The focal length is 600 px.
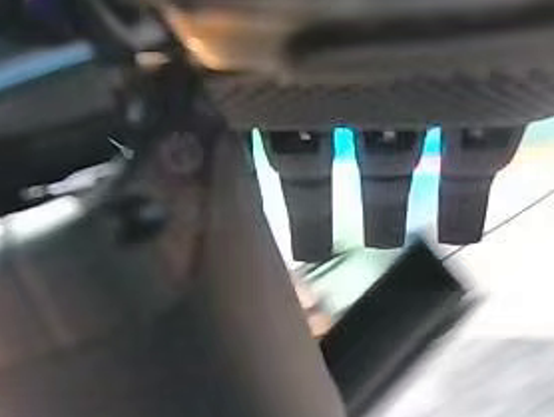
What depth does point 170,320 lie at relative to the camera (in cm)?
6.3

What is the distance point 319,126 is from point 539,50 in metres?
0.031

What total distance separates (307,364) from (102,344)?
0.105 feet

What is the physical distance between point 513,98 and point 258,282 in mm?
37

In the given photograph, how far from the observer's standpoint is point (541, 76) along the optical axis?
0.218 feet

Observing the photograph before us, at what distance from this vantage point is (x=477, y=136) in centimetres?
11.0

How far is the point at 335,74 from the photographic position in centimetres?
6.4

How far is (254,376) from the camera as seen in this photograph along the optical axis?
71 mm

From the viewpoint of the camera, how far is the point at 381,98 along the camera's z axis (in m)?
0.072

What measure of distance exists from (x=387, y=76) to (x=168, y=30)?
0.023 m

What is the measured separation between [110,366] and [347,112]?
0.041m

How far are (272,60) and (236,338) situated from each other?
3.0 cm

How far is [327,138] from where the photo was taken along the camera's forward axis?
111mm

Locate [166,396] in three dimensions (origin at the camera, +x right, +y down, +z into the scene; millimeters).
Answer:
(-12, 21, 66)

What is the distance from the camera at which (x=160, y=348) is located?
0.063m

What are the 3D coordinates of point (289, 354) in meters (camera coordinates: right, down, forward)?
(0.002, 0.019, 0.077)

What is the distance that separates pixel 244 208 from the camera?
2.74 inches

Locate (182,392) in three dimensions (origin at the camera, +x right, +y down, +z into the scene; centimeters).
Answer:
(-1.1, 2.1, 6.7)
